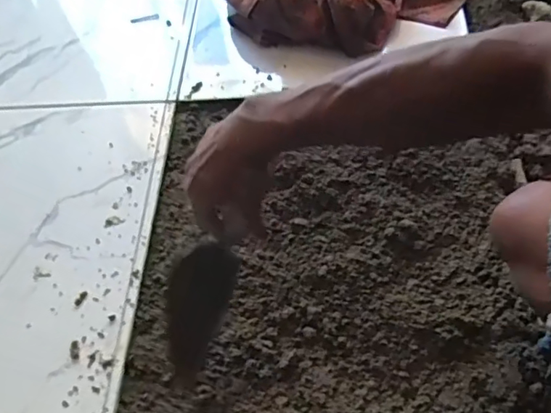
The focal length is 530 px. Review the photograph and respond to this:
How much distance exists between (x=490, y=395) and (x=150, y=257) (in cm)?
48.2

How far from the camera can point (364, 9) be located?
855 mm

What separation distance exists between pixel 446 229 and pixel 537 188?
21.4 centimetres

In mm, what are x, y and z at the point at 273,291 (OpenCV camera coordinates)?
(0, 112, 703)

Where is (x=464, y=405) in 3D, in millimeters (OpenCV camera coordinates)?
(222, 234, 595)

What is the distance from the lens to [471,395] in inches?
23.61

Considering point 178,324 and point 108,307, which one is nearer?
point 178,324

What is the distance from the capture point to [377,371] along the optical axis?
2.069 feet

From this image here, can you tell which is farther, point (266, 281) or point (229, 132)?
point (266, 281)

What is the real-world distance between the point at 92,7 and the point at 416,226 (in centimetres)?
80.8

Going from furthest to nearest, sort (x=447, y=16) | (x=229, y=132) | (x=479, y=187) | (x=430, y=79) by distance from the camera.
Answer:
1. (x=447, y=16)
2. (x=479, y=187)
3. (x=229, y=132)
4. (x=430, y=79)

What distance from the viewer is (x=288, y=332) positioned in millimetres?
671

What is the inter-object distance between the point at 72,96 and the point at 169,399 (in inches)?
22.41

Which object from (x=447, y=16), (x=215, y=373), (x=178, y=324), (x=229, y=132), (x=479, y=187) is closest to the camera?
(x=229, y=132)

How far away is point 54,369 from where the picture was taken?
0.684 meters

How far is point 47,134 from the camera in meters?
0.909

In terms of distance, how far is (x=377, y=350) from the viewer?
2.103 feet

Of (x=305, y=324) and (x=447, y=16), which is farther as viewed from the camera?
(x=447, y=16)

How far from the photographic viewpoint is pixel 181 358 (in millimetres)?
548

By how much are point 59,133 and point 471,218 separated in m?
0.660

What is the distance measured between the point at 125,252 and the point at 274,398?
288 mm

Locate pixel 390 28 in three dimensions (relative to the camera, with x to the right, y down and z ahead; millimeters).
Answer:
(206, -316, 926)

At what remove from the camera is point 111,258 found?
0.755m
